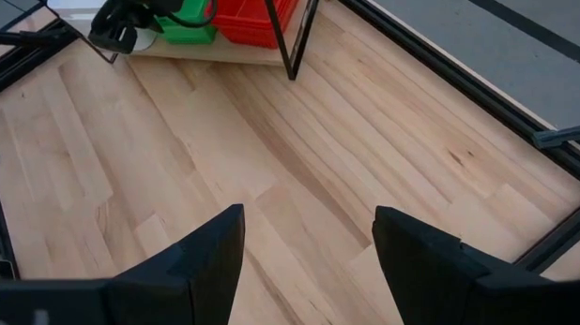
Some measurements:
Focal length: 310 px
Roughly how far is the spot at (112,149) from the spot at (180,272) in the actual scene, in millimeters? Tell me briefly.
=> Straight-line distance, the spot at (112,149) to the spot at (180,272): 565 millimeters.
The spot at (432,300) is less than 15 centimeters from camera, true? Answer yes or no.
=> Yes.
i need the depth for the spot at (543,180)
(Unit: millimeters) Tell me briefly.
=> The camera sees the spot at (543,180) at a depth of 388 millimeters.
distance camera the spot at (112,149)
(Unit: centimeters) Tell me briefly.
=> The spot at (112,149) appears at a camera distance of 53.6 centimeters.
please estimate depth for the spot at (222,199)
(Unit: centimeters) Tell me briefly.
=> The z-distance from the camera to the spot at (222,199) is 45.8 centimeters.
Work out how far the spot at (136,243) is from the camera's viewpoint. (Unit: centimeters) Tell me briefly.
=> The estimated depth of the spot at (136,243) from the camera is 45.8 centimeters.
